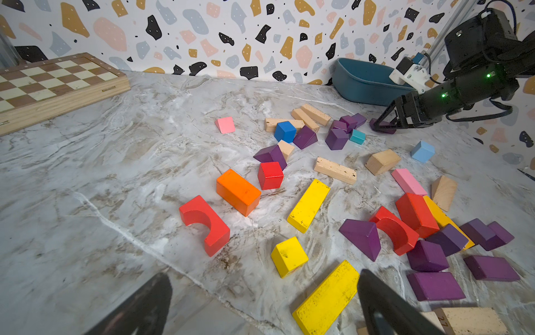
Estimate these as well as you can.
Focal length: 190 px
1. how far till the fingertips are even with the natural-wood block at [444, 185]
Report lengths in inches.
About 9.6 inches, forward only.
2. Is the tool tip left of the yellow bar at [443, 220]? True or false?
True.
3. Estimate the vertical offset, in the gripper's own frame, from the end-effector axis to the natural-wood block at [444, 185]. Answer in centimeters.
Shift 9.1 centimeters down.
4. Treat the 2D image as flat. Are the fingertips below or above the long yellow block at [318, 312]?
The fingertips appear above the long yellow block at [318, 312] in the 2D image.
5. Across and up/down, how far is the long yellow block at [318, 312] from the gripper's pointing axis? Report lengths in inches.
Move 2.1 inches to the right and 4.4 inches down.
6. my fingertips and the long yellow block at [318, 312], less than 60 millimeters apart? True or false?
False.
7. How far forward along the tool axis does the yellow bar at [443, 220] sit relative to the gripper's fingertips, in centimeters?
Looks like 17.5 centimeters.
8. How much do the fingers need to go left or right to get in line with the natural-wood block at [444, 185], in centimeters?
34.1 centimeters to the right, approximately.
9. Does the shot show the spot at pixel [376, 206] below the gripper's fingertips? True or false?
False.
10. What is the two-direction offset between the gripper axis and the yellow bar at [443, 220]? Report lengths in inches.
In the tool frame, pointing the fingers straight at the yellow bar at [443, 220] calls for a shift of 11.3 inches to the right and 4.4 inches down.
